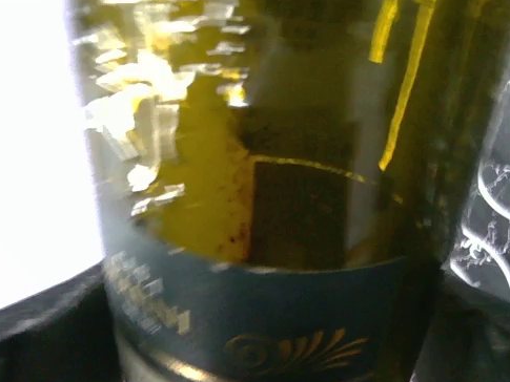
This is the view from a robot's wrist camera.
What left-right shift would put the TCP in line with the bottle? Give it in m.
0.004 right
